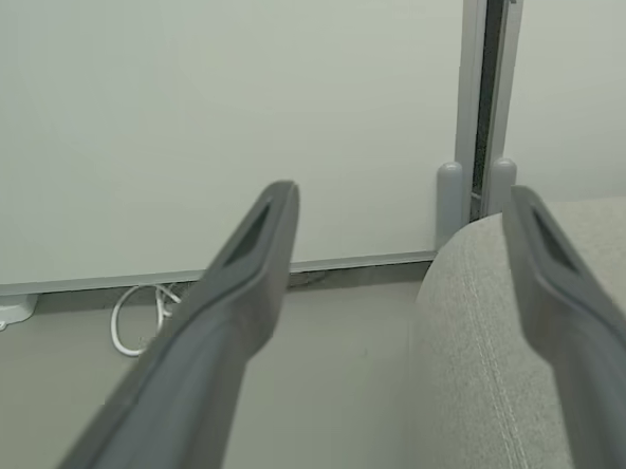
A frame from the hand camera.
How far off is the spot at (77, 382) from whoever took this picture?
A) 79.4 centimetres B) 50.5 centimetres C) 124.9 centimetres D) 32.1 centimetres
A
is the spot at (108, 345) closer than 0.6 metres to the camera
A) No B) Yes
A
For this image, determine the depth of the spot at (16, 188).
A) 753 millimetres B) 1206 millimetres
A
